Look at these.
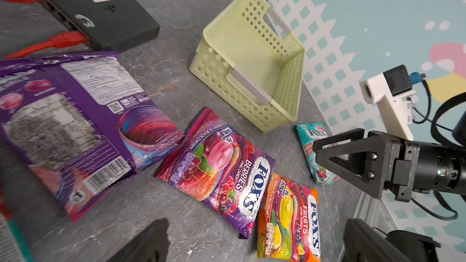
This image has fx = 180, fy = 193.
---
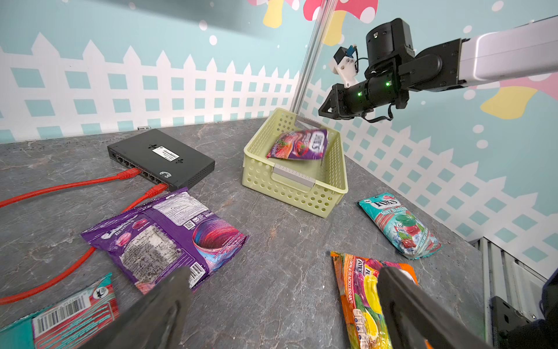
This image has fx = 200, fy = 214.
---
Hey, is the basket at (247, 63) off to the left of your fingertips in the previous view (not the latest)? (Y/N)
Y

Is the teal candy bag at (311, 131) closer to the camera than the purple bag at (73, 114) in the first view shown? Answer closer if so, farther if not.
farther

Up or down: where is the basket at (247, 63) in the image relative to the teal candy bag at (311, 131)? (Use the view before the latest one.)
up

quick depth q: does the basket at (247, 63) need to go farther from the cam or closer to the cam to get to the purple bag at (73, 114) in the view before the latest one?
closer

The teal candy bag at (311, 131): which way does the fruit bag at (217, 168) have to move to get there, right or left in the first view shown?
right

